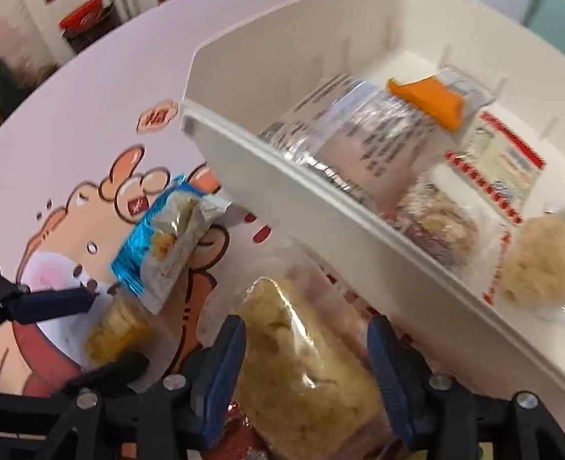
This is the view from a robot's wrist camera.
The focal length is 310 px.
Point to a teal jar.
I can't find the teal jar in this picture.
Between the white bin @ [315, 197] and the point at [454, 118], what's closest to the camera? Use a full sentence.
Looking at the white bin @ [315, 197] and the point at [454, 118], what sits nearer the lens is the white bin @ [315, 197].
